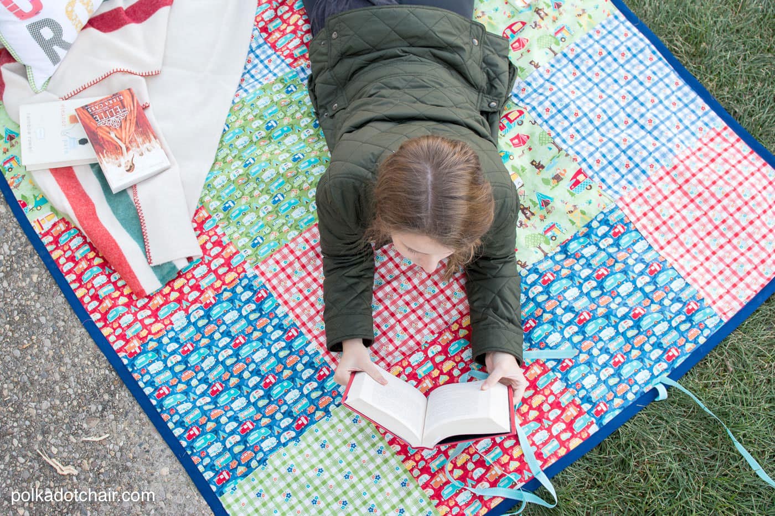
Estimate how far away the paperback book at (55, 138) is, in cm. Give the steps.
Edges: (21, 157), (97, 157)
Real size ≈ 24.7 cm
Size in the image = 97 − 21 = 76 px
Focal length ≈ 590 px
Distance from the camera = focal length × real size / size in the image = 590 × 24.7 / 76 = 191.8 cm
